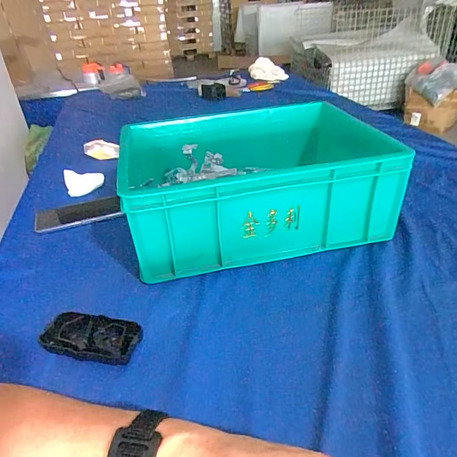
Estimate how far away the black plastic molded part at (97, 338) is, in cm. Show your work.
Opposite edges: (43, 330), (138, 344)
Physical size ~ 11.1 cm
Size in the image = sqrt((138 - 43)**2 + (344 - 330)**2) = 96 px
Focal length ~ 370 px
Distance = focal length * physical size / size in the image = 370 * 11.1 / 96 = 42.8 cm
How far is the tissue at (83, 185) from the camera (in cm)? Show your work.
Opposite edges: (63, 177), (104, 181)
Physical size ~ 8.7 cm
Size in the image = sqrt((104 - 63)**2 + (181 - 177)**2) = 41 px
Distance = focal length * physical size / size in the image = 370 * 8.7 / 41 = 78.5 cm
